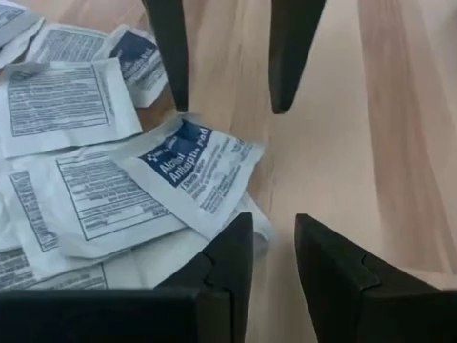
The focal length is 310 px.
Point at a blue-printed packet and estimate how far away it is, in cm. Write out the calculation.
Location: (186, 161)
Edge pixels: (149, 132), (241, 197)
Apparent size = √((241 - 149)² + (197 - 132)²) = 113 px
Actual size ≈ 4.8 cm
Depth = focal length × actual size / apparent size = 310 × 4.8 / 113 = 13.2 cm
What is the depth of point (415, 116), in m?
0.155
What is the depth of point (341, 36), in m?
0.186
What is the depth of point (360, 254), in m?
0.073
